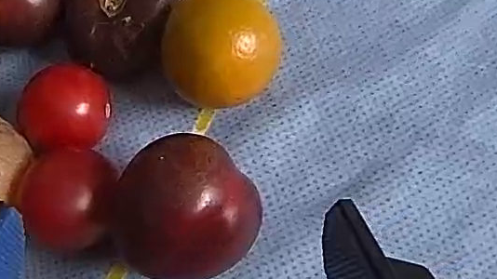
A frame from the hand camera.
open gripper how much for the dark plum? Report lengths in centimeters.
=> Roughly 3.9 cm.
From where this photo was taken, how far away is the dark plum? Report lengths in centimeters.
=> Roughly 13.9 cm.
